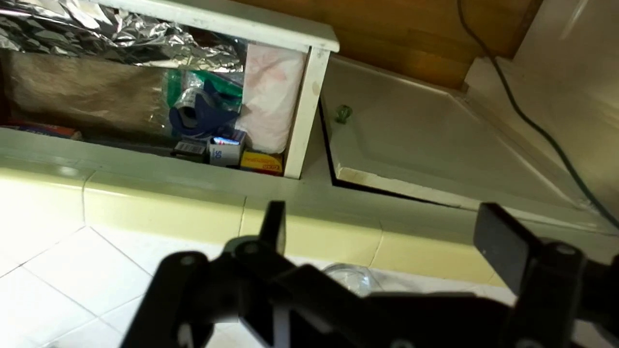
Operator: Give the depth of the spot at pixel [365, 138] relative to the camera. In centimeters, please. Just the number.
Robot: 58.7
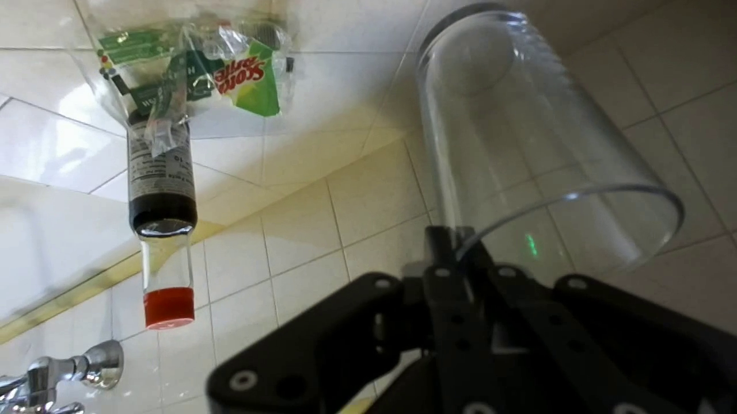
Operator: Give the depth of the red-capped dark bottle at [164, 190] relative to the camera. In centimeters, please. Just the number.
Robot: 30.4
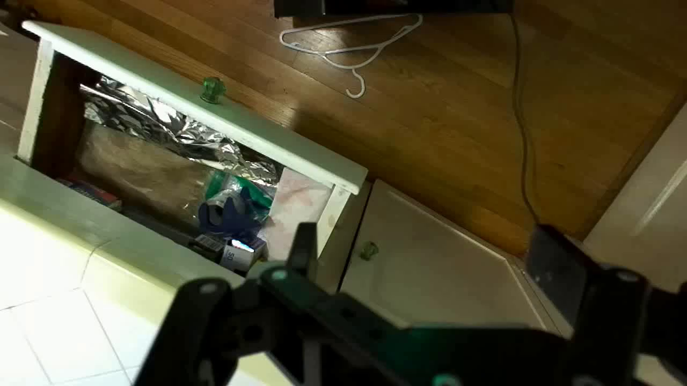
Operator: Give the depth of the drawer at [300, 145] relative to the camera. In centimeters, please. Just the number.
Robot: 51.7
